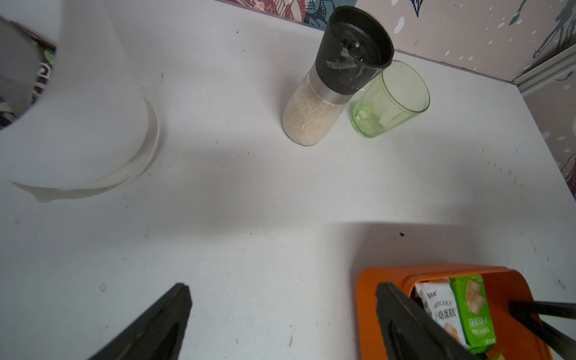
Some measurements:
Would a coin placed midway between the translucent green cup and the green packet located at (466, 285) be on the right of the green packet located at (466, 285) in the photo?
no
Suppose someone exchanges the positions of the translucent green cup and the green packet located at (466, 285); where would the translucent green cup sit relative to the green packet located at (466, 285) in the photo, left or right?
right
Viewing the camera frame through a mirror by mistake, on which side of the gripper would the white packet located at (435, 291) seem to be, left or right?
left
If a gradient fades the image to black at its bottom edge, which of the white packet located at (435, 291) or the translucent green cup would be dimmed more?
the white packet
